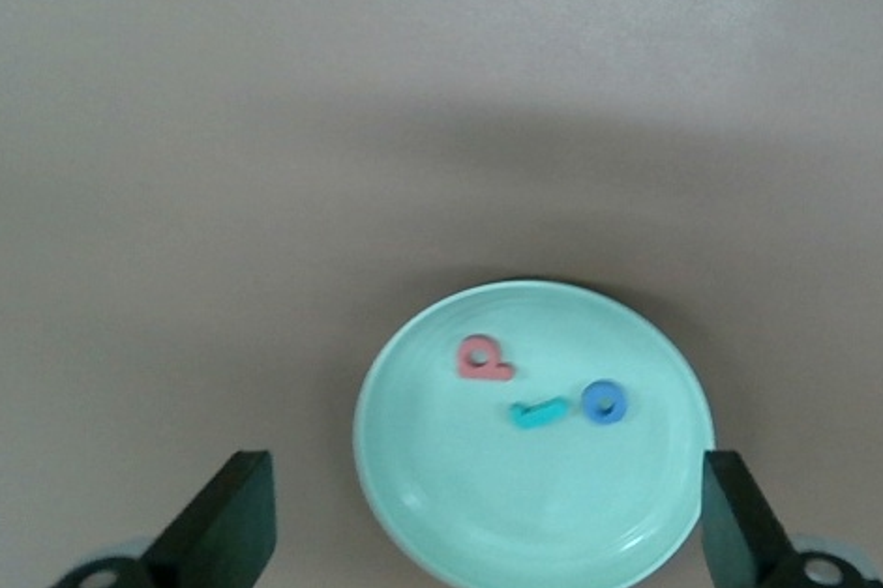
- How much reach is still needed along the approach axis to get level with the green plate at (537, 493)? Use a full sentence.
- Only counting the approach direction, the green plate at (537, 493) is forward of the fingertip plane by 255 millimeters.
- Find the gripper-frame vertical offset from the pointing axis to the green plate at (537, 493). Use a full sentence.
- The up/down move of the end effector in its own frame that lines it up with the green plate at (537, 493) is 140 millimeters down.
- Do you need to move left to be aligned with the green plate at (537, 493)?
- nope
